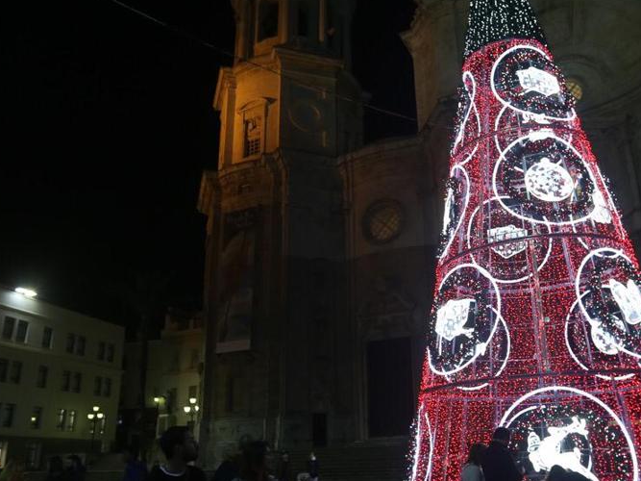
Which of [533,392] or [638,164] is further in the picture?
[638,164]

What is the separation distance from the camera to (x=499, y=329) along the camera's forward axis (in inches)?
348

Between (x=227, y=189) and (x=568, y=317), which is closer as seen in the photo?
(x=568, y=317)

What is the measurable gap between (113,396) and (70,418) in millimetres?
4846

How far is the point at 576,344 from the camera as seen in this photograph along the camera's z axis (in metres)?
8.30

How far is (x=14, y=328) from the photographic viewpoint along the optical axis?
40.9 m

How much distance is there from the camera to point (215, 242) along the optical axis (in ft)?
109

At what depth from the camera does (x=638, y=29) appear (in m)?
27.3

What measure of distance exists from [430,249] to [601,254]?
2033 centimetres

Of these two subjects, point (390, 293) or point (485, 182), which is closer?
point (485, 182)

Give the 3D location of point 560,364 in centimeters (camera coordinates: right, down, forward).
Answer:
(355, 182, 833)

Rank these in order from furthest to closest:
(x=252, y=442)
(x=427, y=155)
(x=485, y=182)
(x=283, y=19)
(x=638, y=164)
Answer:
(x=283, y=19)
(x=427, y=155)
(x=638, y=164)
(x=485, y=182)
(x=252, y=442)

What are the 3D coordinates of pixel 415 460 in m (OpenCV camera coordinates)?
(1.59, 3.62, 9.45)

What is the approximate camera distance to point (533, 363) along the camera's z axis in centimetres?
874

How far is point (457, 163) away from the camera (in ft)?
33.4

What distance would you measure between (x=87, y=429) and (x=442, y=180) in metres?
33.5

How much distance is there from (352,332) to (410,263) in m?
4.64

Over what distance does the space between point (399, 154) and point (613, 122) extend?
1052 cm

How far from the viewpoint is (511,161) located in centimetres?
939

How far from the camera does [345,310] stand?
3061 cm

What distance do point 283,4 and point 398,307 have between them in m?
20.5

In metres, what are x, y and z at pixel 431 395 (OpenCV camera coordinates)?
(1.81, 2.49, 9.22)

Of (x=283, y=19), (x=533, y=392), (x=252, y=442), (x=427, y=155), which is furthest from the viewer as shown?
(x=283, y=19)
